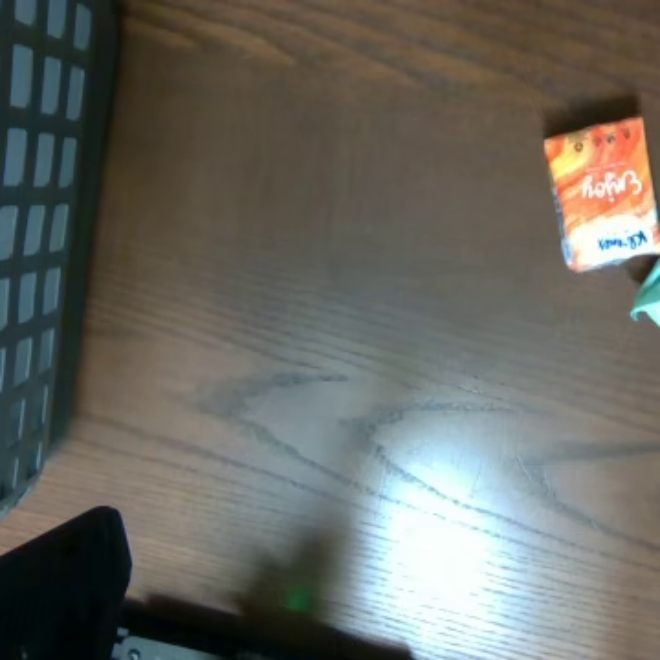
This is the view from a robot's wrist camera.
how wide would u say the package at x=600, y=167 is
In millimeters, please. -> 50
Tell me the actual length of the package at x=600, y=167. In millimeters, please. -> 73
